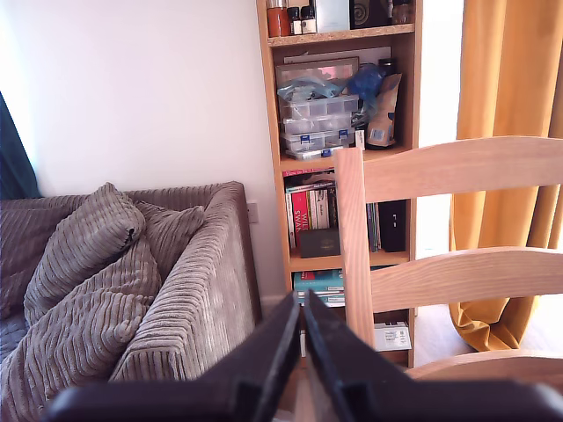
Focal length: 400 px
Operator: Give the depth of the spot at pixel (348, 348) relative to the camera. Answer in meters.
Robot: Estimated at 0.091 meters.
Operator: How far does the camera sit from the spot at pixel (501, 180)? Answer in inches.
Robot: I'd say 15.5 inches.
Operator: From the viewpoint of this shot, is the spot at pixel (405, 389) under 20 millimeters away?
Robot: No.
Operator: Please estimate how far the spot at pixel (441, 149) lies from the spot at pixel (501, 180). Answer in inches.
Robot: Just about 2.7 inches.
